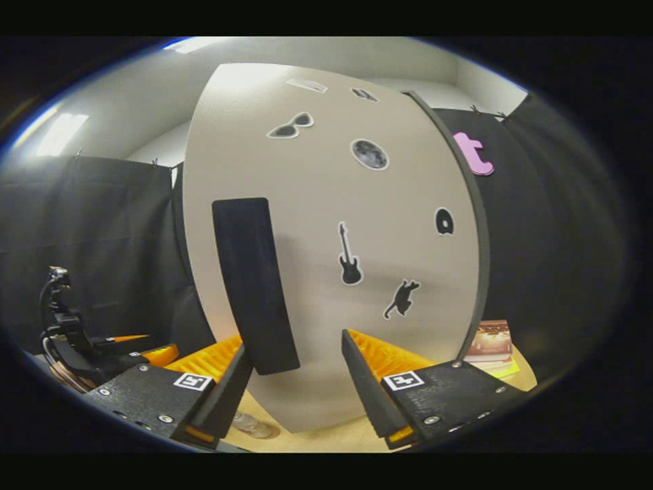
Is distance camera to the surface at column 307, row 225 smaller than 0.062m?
No.
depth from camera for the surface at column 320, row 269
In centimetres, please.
14.5
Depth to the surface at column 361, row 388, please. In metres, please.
0.078
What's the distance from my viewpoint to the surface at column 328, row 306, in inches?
5.8
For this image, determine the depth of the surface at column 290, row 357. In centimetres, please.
11.8
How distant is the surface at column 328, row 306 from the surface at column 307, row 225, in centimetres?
6.8
